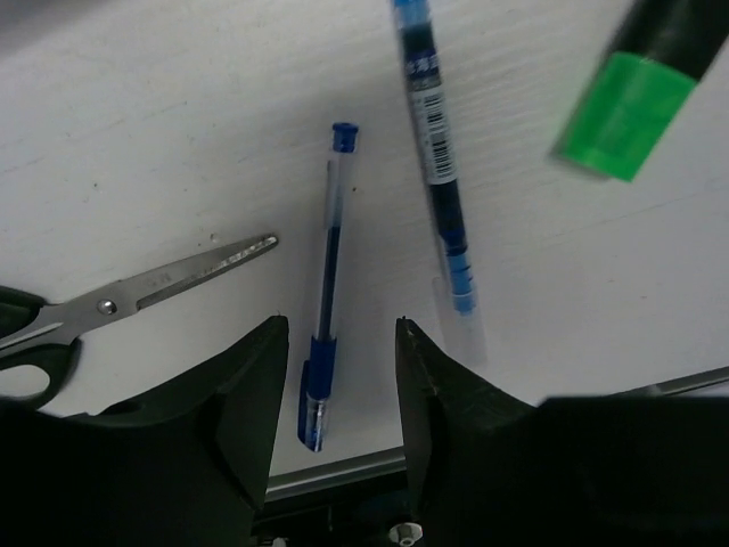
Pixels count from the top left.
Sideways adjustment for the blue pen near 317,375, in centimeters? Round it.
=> Left by 1 centimeter.
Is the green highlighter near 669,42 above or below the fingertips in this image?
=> The green highlighter near 669,42 appears above the fingertips in the image.
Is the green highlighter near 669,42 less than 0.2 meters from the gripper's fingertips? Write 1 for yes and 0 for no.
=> 1
